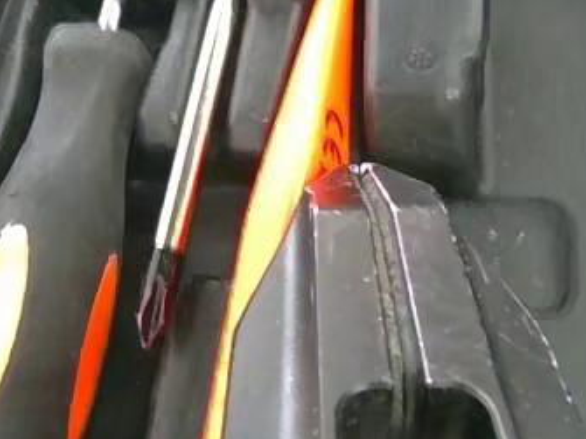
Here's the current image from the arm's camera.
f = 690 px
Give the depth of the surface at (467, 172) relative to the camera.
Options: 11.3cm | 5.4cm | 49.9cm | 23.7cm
11.3cm
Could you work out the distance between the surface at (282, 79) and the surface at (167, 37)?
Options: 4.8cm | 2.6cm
2.6cm
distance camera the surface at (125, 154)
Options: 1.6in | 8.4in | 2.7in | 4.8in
4.8in
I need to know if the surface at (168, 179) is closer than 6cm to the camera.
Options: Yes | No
No
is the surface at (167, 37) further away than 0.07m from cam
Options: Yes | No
Yes
